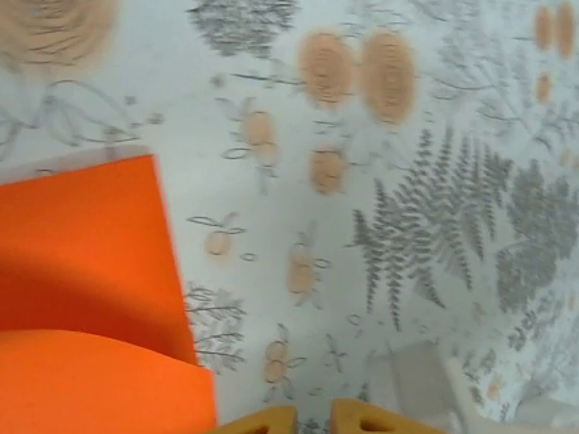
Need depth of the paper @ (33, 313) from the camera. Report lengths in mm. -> 134
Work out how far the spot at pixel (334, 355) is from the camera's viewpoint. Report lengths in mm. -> 222
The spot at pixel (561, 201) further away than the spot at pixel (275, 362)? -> yep
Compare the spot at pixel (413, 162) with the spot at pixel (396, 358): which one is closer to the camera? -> spot at pixel (396, 358)
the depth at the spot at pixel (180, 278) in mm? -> 166
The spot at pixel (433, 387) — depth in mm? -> 141
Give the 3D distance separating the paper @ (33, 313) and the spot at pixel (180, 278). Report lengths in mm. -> 45
